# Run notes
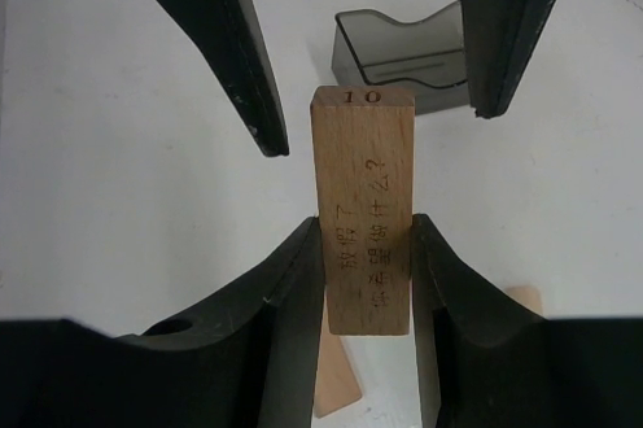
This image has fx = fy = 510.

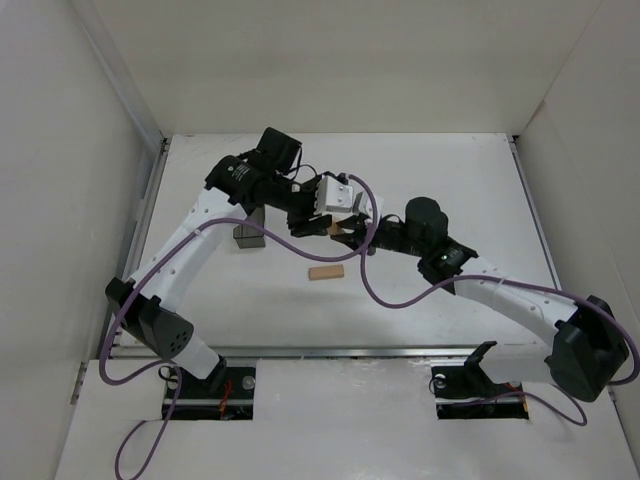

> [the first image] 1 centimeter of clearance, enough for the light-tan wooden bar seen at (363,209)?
nope
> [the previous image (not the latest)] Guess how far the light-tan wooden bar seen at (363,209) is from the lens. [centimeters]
13.9 centimeters
